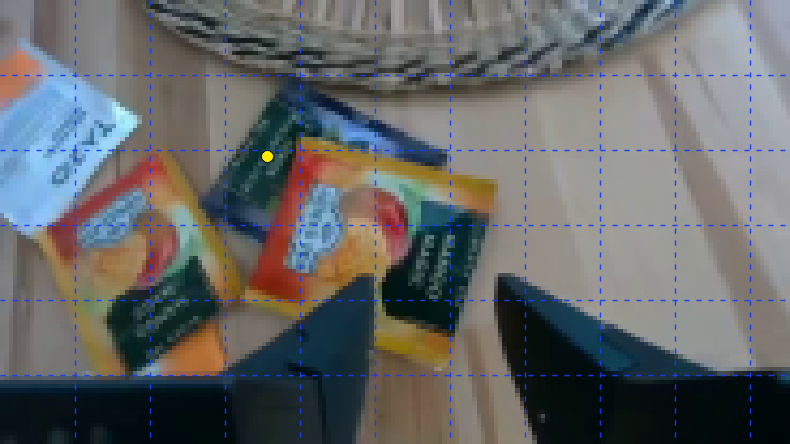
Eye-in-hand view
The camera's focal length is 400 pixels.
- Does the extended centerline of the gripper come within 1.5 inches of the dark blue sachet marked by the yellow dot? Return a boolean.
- false
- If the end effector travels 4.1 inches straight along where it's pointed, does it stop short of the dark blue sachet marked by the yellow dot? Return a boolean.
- false
